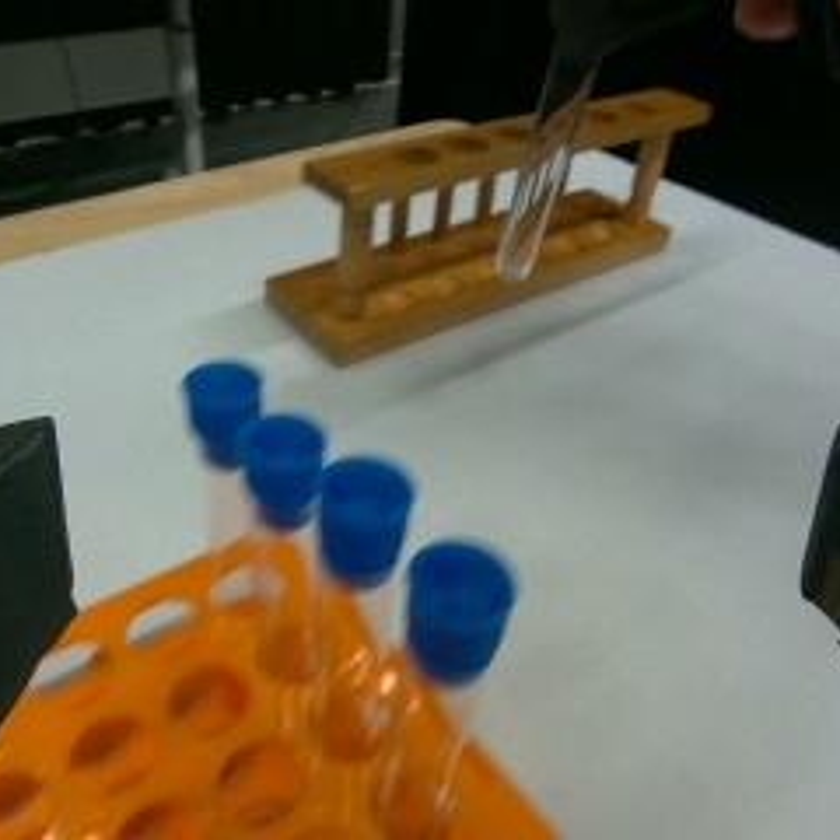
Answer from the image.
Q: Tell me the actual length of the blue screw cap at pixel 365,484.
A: 0.9 inches
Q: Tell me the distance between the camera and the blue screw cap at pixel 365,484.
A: 5.0 inches
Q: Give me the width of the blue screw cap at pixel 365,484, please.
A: 0.6 inches
